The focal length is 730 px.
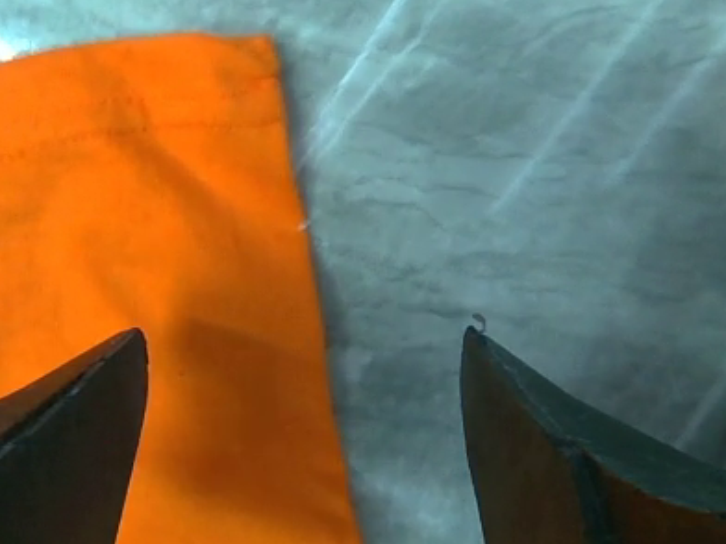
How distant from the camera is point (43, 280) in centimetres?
15.9

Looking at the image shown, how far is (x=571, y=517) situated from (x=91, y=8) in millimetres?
135

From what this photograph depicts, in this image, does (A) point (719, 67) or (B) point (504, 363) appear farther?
(A) point (719, 67)

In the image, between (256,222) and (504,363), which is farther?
(256,222)

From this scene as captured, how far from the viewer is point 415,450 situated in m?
0.172

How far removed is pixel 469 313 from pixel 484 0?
6.8cm

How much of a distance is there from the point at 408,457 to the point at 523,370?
0.060m

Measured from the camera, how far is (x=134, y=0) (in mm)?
151

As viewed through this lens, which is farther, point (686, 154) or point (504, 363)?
point (686, 154)

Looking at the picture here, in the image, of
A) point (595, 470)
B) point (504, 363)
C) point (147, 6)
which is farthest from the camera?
point (147, 6)

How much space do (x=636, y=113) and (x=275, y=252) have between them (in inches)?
3.33

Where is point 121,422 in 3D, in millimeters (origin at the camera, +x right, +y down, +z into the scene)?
(-43, 27, 129)

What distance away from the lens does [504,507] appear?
0.370 feet

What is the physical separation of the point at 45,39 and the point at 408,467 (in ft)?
0.412

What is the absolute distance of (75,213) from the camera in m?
0.157

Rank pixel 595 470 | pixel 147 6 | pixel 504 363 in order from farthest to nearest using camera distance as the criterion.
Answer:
1. pixel 147 6
2. pixel 504 363
3. pixel 595 470

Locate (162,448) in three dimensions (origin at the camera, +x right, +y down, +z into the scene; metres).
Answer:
(-0.047, 0.041, 0.167)

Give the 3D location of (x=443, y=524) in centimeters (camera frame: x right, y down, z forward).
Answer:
(1.9, 6.0, 17.6)

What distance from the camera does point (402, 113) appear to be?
0.158m

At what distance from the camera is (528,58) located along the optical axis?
15.7cm

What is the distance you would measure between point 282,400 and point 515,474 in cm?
7.3

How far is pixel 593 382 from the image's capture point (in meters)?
0.172

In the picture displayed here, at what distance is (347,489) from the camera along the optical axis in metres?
0.172
